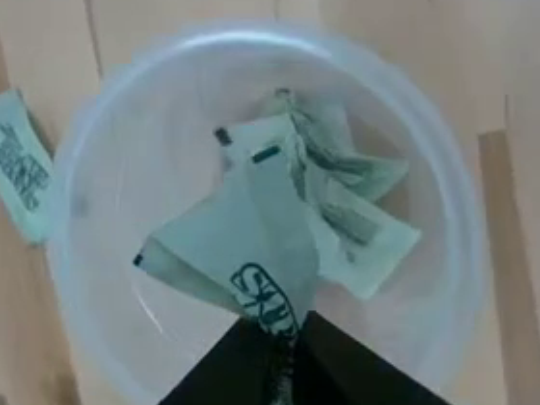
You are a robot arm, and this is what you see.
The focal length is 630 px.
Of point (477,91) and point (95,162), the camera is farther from point (477,91).
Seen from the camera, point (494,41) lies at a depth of 0.20 m.
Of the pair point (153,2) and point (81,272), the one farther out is point (153,2).
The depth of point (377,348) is 0.23 m.
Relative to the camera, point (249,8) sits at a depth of 0.22 m.
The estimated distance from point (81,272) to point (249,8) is 0.11 m.
